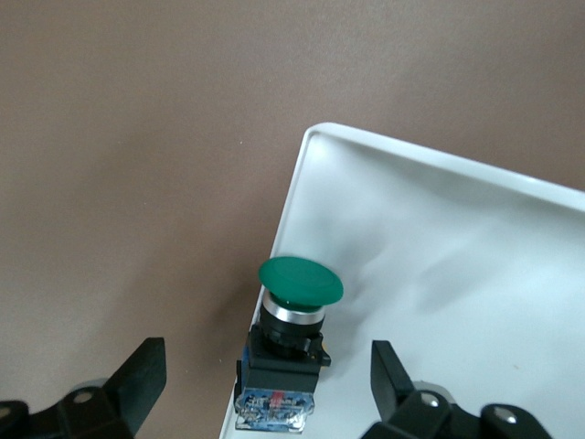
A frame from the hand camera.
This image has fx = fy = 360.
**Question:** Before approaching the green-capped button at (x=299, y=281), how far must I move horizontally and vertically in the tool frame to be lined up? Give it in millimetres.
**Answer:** Move 14 mm right and 24 mm up.

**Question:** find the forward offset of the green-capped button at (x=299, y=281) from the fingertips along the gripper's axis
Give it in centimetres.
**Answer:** 3.1 cm or so.

